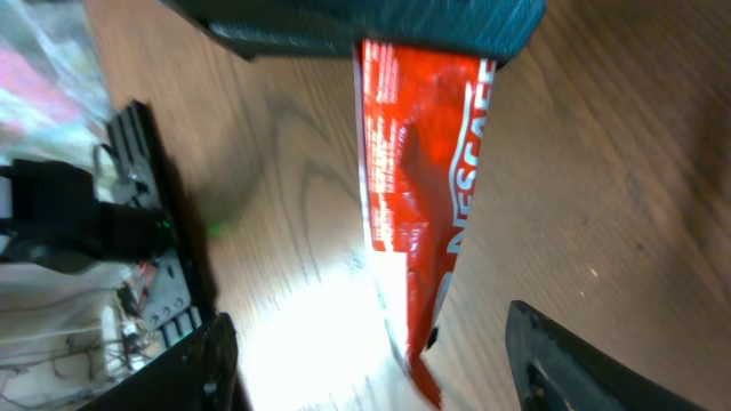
how much to nudge the hand left or right for the red snack packet at [423, 87]
(in centimetres)

1.3 centimetres right

What's the tool-frame vertical offset between the gripper's line and the red snack packet at [423, 87]?
[A] 6.1 centimetres down
[B] 6.1 centimetres up

B

What advance is still needed to bring the fingertips level with the red snack packet at [423, 87] (centimetres)?

0.9 centimetres

